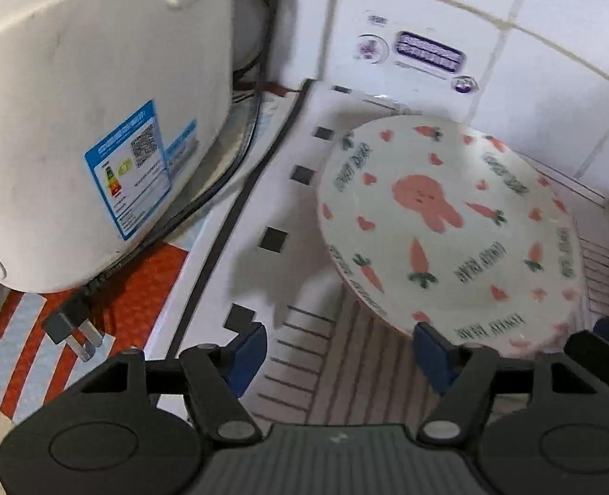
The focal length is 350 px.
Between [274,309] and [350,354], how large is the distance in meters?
0.05

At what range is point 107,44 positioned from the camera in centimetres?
10.4

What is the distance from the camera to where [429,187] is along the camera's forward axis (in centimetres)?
25.5

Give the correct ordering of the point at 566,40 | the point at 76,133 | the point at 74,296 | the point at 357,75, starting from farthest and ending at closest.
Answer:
the point at 357,75 > the point at 566,40 > the point at 74,296 > the point at 76,133

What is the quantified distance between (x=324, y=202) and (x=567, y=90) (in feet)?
0.85

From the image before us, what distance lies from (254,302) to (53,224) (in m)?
0.12

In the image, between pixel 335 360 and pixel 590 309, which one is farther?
pixel 590 309

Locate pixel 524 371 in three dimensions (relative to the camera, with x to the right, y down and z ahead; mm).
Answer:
(56, 33, 73)

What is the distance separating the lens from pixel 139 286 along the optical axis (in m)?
0.20

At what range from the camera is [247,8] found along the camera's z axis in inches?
10.12

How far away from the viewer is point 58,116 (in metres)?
0.10

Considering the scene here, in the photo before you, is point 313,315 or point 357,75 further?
point 357,75

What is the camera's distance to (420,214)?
241 millimetres

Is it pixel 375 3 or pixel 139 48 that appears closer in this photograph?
pixel 139 48

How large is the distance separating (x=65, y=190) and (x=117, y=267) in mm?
72

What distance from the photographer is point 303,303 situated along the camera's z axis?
202mm

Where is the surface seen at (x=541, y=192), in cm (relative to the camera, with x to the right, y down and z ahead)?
(19.2, -4.5, 23.5)

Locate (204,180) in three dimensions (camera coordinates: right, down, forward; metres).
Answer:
(-0.073, -0.048, 0.244)

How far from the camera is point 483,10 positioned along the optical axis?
21.0cm

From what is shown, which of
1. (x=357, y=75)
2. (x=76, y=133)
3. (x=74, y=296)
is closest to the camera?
(x=76, y=133)

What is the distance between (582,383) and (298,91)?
12.19 inches

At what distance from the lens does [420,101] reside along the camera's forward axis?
11.95 inches

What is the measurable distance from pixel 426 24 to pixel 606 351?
0.28 m
